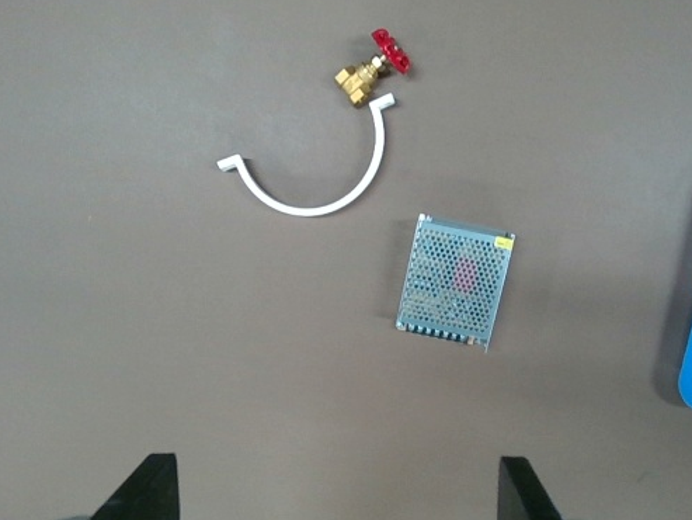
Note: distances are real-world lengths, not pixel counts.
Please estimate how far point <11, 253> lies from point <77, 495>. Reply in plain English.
Best guess: 30.5 centimetres.
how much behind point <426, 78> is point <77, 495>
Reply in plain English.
Estimated 9.8 centimetres.
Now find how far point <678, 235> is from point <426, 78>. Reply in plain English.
My estimate is 32.2 centimetres.
